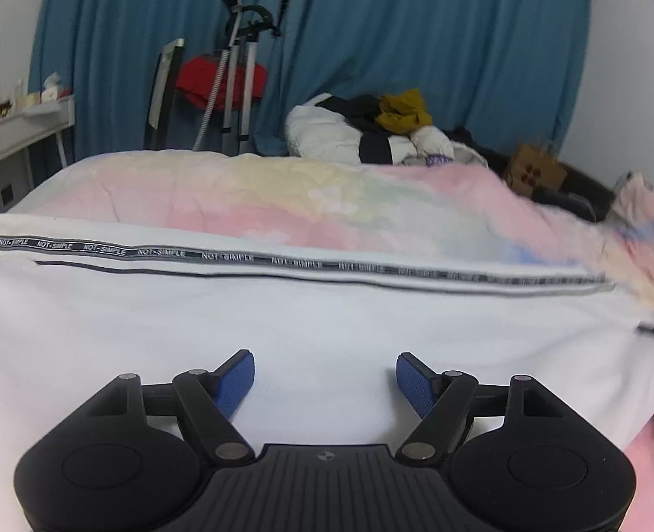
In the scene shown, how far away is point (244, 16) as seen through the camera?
99.2 centimetres

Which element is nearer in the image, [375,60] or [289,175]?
[289,175]

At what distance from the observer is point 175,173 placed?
0.412 metres

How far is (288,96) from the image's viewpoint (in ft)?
4.505

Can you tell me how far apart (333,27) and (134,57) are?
990mm

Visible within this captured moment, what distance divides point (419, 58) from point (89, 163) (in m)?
1.531

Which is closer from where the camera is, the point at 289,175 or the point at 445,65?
the point at 289,175

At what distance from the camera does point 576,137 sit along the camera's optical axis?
1.403m

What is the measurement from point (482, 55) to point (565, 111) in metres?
0.685

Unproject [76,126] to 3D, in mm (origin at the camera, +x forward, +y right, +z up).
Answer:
(1222, -1368, 787)

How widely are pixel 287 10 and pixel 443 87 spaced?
2.872 feet

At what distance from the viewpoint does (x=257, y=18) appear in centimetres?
100.2

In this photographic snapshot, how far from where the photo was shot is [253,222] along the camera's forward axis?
36.6cm

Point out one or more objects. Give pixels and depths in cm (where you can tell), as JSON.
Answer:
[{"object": "white garment", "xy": [302, 322]}, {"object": "pastel quilt", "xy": [246, 198], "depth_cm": 40.5}]

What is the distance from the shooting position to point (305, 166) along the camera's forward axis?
0.502m

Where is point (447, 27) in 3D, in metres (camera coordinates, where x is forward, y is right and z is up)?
(1.218, 0.614, 1.238)

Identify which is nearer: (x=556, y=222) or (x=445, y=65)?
(x=556, y=222)

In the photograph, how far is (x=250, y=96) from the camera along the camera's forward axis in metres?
1.171
